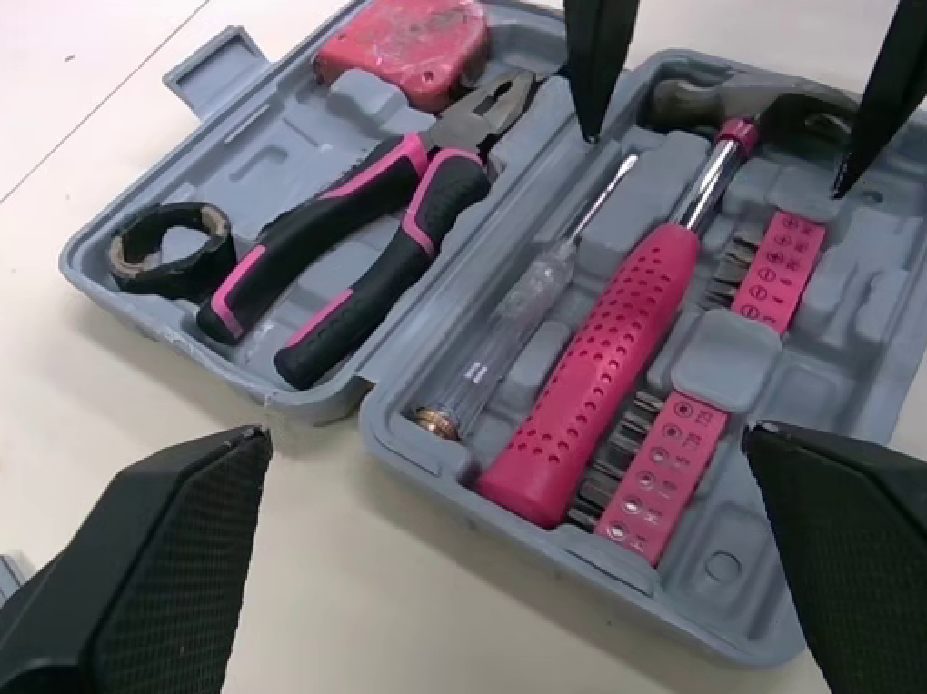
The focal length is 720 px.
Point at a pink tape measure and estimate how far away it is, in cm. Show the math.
Position in the image: (402, 31)
Edge pixels: (344, 25), (481, 62)
Span in the image = √((481 - 344)² + (62 - 25)²) = 142 px
True span ≈ 6.0 cm
Distance from the camera = focal length · true span / span in the image = 720 · 6.0 / 142 = 30.4 cm
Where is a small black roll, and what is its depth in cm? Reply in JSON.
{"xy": [166, 249], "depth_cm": 25.1}
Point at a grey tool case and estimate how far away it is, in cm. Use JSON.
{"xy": [755, 582], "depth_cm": 17.5}
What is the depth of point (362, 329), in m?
0.217
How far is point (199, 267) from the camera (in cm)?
23.5
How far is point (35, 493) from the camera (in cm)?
22.6
